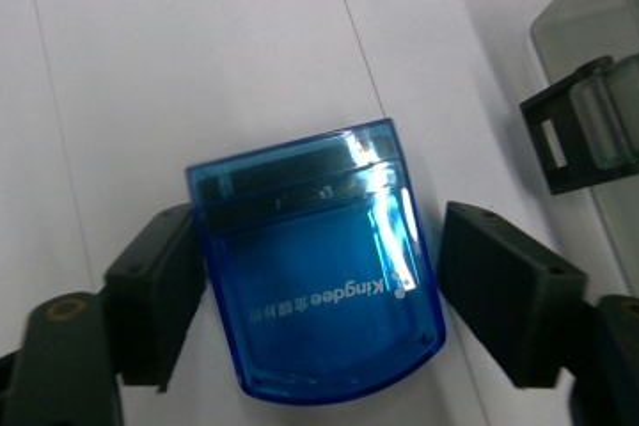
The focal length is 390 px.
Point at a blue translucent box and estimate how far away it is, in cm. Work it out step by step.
Pixel: (316, 267)
Edge pixels: (287, 145), (352, 397)
Apparent size = √((352 − 287)² + (397 − 145)²) = 260 px
Physical size ≈ 5.8 cm
Depth = focal length × physical size / apparent size = 390 × 5.8 / 260 = 8.7 cm
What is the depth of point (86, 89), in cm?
11.5
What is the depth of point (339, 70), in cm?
11.4
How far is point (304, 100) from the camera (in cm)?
11.3
